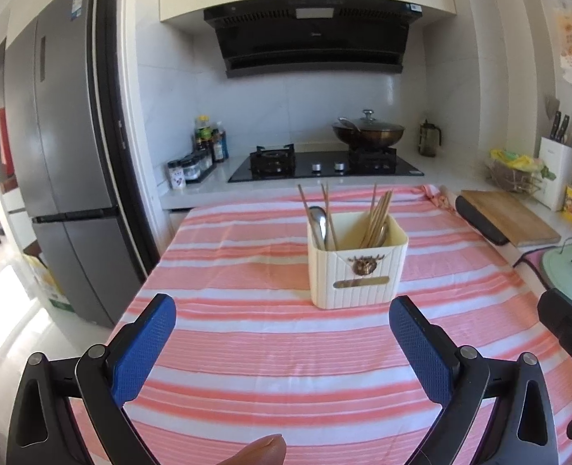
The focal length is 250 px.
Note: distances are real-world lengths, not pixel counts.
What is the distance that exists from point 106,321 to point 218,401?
1.398 meters

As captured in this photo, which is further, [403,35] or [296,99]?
[296,99]

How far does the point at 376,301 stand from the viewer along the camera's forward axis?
0.426 m

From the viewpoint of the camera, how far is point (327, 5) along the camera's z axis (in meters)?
0.687

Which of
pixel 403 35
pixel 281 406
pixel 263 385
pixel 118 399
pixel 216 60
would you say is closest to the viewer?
pixel 118 399

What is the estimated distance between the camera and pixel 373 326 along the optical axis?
386 millimetres

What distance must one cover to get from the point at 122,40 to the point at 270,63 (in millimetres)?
709

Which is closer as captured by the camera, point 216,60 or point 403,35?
point 403,35

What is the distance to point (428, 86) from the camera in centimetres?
106.6

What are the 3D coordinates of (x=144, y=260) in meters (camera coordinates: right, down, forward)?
(-0.569, 0.118, 0.918)

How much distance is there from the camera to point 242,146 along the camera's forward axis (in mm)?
1326

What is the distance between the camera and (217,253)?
613 millimetres

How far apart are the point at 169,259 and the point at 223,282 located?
0.632 ft

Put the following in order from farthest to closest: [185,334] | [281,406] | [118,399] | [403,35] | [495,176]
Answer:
[403,35], [495,176], [185,334], [281,406], [118,399]

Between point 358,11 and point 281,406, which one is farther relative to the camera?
point 358,11

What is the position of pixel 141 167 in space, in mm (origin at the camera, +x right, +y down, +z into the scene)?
(-488, -216, 745)

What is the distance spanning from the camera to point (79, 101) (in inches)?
24.22

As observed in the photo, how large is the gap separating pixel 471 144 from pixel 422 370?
1.129 meters

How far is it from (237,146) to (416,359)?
4.549ft

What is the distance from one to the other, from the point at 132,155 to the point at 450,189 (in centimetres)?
107.7

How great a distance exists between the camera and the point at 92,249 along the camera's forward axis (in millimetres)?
938

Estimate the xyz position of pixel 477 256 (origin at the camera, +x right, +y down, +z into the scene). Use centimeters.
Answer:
(46.3, 6.1, 48.9)

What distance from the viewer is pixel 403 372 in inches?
11.82
